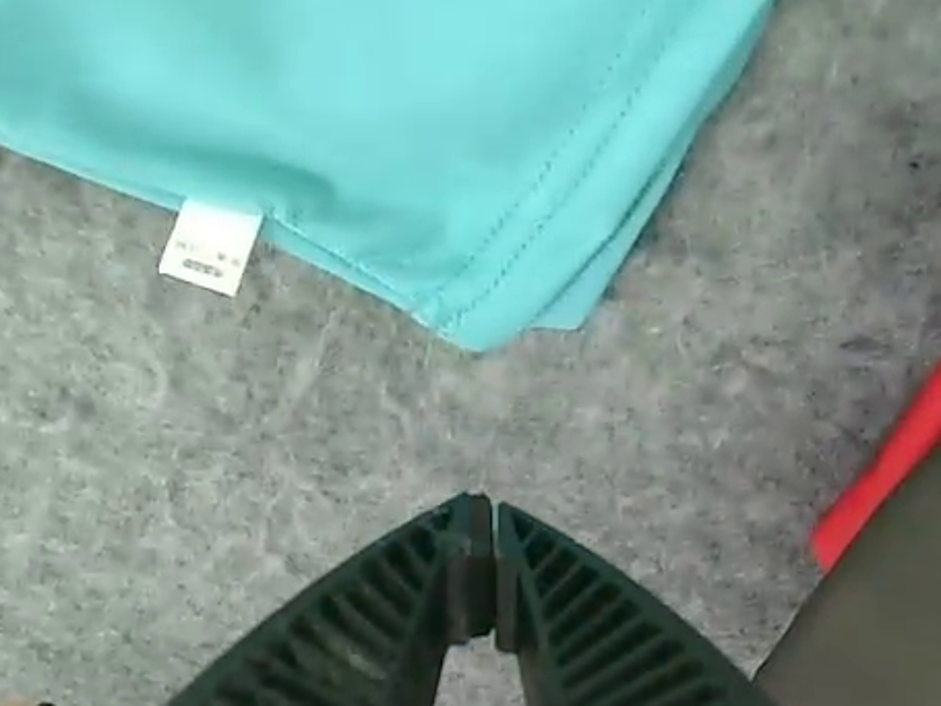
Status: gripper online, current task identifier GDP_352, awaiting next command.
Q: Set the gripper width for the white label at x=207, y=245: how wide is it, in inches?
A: Roughly 0.6 inches.
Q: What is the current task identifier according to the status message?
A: The current task identifier is GDP_352.
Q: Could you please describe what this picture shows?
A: The picture shows the closed, dark, ribbed jaws of a gripper over a mottled grey surface, with a piece of stitched turquoise fabric at the top and a red and dark item at the right edge.
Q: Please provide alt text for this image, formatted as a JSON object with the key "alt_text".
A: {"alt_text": "A robotic gripper above a grey textured surface, with folded turquoise fabric bearing a white tag nearby."}
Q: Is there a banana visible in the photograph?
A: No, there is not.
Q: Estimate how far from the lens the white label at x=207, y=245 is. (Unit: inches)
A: About 7.4 inches from the camera.
